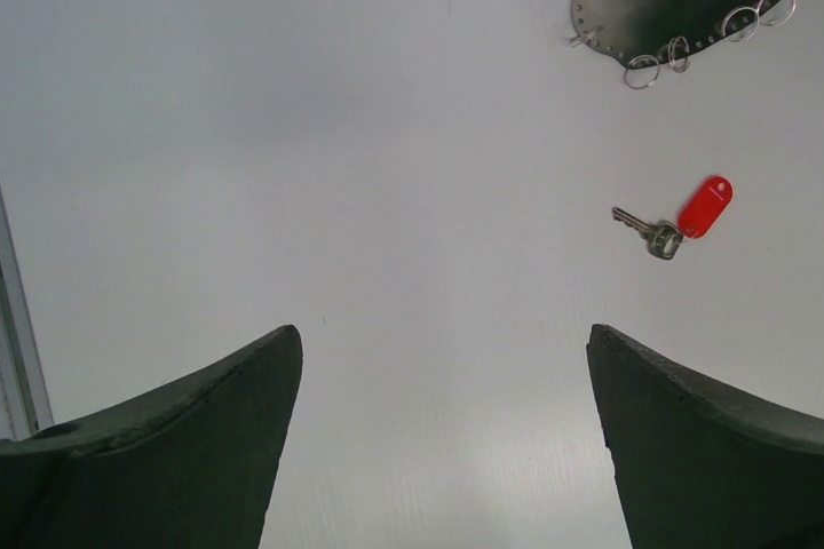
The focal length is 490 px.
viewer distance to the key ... 0.338 metres
